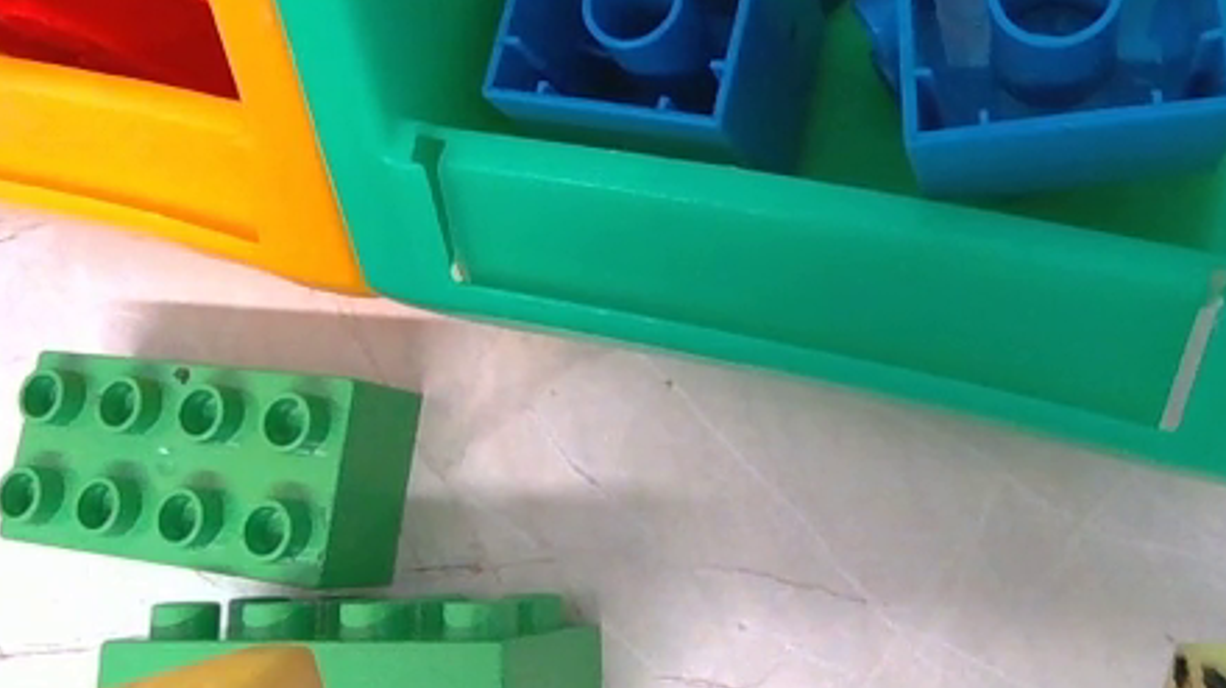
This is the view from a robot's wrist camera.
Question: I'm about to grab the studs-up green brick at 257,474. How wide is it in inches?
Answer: 1.2 inches

